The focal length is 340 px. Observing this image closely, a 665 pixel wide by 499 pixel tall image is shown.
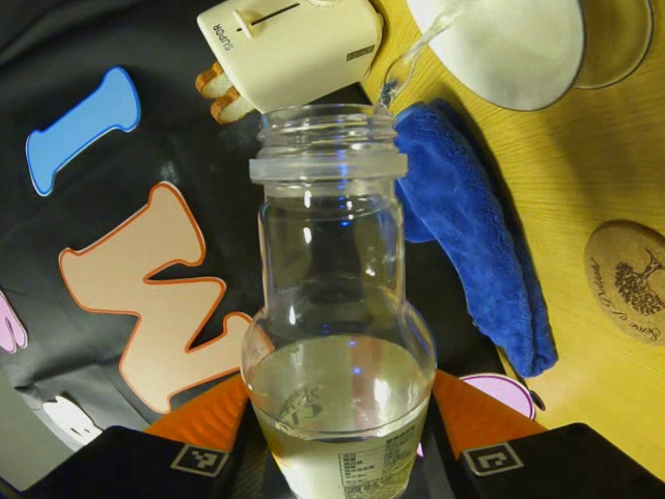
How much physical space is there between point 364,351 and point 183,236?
0.489m

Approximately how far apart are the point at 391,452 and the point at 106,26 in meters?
0.734

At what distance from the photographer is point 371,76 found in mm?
413

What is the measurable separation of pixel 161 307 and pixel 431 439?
1.748 ft

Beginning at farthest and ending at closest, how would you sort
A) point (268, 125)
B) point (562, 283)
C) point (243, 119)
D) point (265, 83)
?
point (243, 119)
point (265, 83)
point (562, 283)
point (268, 125)

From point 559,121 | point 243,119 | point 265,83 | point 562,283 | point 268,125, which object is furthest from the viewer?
point 243,119

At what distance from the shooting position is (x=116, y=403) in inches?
20.72

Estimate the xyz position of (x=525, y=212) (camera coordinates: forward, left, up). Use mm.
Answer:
(225, -149, 31)

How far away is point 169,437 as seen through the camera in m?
0.077

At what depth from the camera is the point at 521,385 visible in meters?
0.413

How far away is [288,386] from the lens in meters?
0.082

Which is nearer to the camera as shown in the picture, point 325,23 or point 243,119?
point 325,23

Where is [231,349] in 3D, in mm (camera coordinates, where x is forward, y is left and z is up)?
(512, 167, -189)

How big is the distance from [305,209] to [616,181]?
0.495ft

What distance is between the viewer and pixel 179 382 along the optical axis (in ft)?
1.687

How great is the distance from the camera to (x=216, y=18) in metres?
0.223

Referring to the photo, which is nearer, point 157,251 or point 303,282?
point 303,282

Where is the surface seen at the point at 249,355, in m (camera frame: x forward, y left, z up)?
(0.091, 0.024, -0.035)

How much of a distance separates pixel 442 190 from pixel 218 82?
28.1cm

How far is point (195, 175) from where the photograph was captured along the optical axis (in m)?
0.484

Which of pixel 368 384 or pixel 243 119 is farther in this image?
pixel 243 119

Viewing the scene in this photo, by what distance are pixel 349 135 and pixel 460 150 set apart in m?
0.187

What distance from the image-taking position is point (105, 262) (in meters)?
0.497
